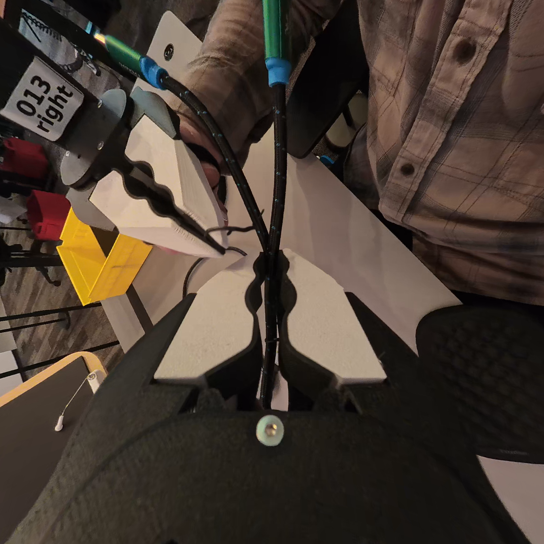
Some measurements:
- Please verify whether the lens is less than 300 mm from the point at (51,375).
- No
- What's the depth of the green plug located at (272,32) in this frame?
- 98 mm
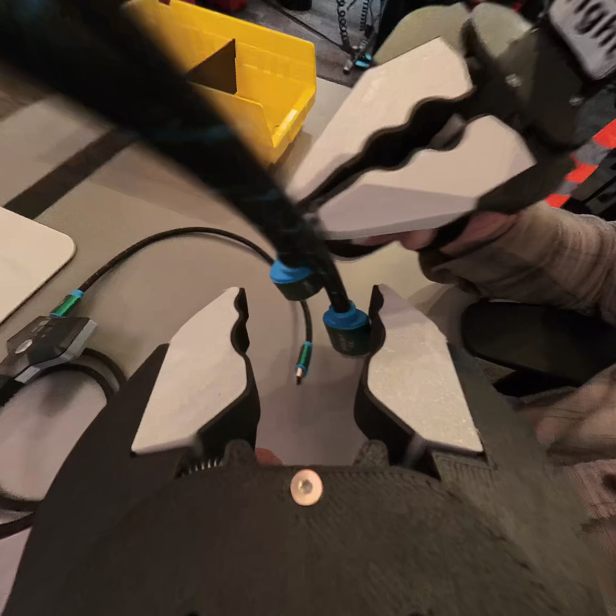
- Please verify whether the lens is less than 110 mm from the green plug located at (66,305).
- No
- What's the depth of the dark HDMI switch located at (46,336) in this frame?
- 222 mm
